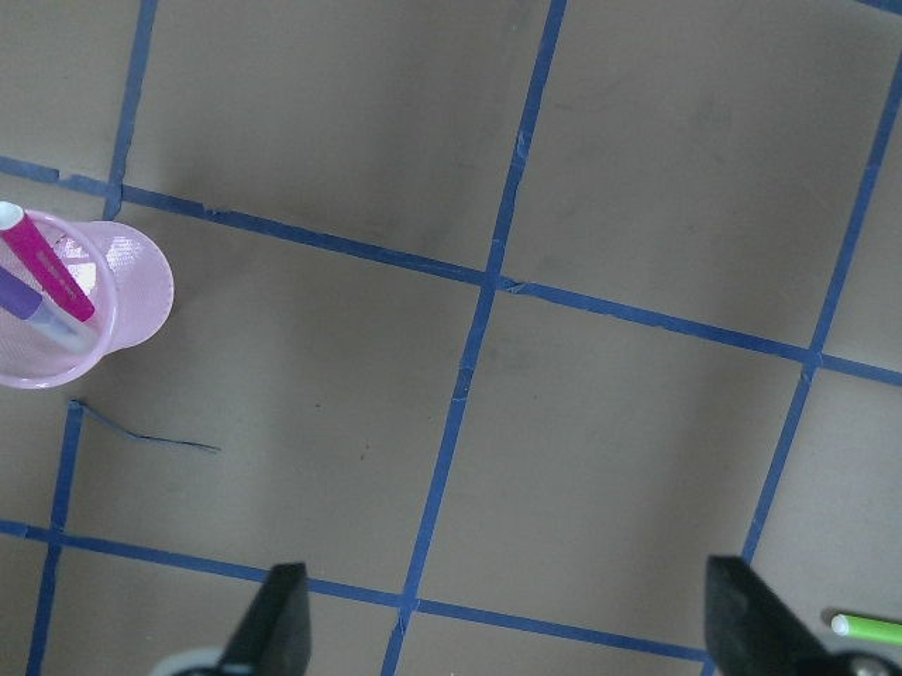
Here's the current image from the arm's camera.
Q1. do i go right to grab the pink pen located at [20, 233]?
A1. No

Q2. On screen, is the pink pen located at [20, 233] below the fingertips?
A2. No.

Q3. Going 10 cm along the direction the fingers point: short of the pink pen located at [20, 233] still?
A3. Yes

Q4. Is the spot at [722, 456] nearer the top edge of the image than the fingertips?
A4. Yes.

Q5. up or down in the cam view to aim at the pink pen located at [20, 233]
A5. Up, in its own frame.

